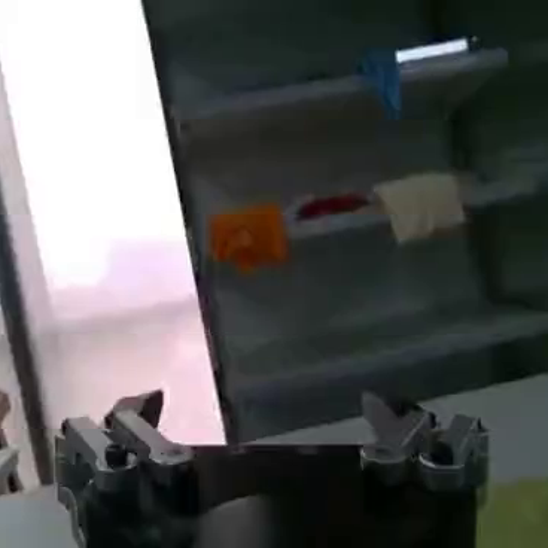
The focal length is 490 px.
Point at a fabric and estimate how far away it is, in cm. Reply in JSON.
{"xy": [419, 198], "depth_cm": 122.7}
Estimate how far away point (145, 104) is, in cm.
173.8
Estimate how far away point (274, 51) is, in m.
1.594
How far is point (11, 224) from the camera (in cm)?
175.6
